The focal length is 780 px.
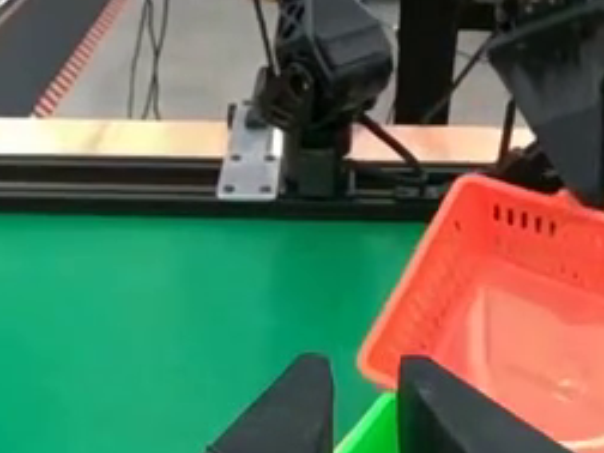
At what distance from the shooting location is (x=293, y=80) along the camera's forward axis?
60.6 cm

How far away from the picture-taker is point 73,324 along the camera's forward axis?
543 mm

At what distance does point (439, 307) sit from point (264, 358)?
164mm

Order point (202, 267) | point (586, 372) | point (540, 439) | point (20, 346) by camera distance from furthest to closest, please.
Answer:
point (202, 267) → point (20, 346) → point (586, 372) → point (540, 439)

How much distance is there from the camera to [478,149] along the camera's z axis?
760mm

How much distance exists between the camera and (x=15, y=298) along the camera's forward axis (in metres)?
0.567

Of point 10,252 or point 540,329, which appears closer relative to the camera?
point 540,329

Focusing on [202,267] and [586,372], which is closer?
[586,372]

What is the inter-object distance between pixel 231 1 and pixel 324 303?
10.430 ft

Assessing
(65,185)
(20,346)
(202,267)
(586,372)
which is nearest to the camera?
(586,372)

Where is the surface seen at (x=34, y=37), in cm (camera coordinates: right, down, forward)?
(-110.1, -77.6, 321.4)

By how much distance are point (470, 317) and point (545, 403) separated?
0.190 feet

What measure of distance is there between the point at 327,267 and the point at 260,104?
0.146 meters

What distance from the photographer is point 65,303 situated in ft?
1.842

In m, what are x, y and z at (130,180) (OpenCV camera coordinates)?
(-0.153, -0.040, 0.692)

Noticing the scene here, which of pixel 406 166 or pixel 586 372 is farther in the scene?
pixel 406 166

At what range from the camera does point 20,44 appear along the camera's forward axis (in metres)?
3.165

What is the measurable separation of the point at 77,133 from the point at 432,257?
49.2cm

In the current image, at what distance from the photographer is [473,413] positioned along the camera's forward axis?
0.085 meters

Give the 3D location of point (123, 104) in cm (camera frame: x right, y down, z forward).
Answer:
(-61.9, -42.0, 270.4)

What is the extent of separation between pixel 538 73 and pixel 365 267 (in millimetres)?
263

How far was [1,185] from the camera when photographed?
26.73 inches

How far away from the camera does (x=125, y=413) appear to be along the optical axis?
47.3 centimetres
